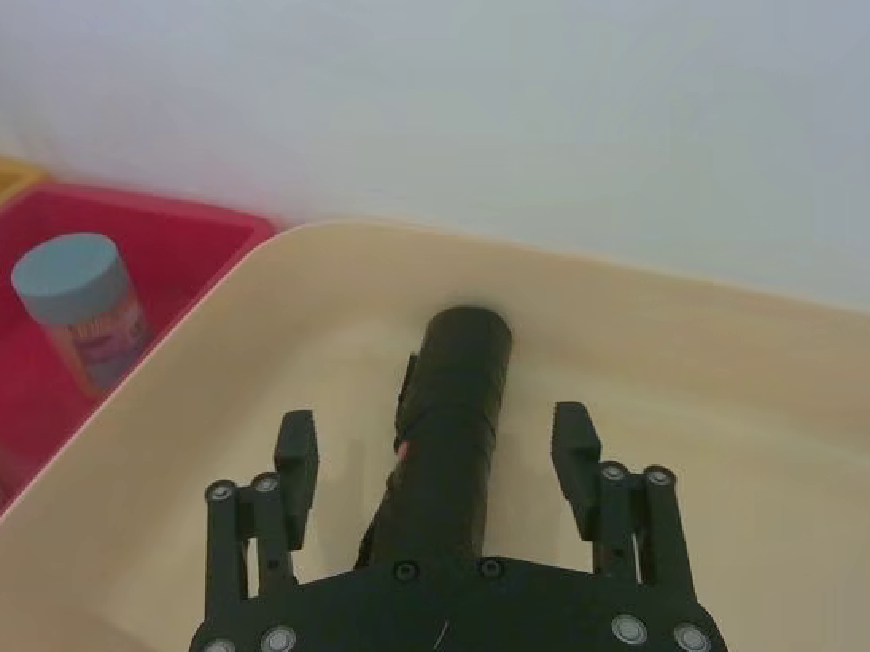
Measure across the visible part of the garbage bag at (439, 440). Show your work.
Physical size ≈ 4.2 cm
Endpoints: (397, 431), (491, 453)
Apparent size = √((491 − 397)² + (453 − 431)²) = 97 px
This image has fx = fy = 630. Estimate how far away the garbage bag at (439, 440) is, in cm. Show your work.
Distance from the camera = focal length × physical size ÷ apparent size = 630 × 4.2 ÷ 97 = 27.3 cm
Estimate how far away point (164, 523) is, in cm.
27.9
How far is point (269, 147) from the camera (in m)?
0.34
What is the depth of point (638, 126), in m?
0.25
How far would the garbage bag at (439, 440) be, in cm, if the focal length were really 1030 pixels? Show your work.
Distance from the camera = focal length × physical size ÷ apparent size = 1030 × 4.2 ÷ 97 = 44.6 cm
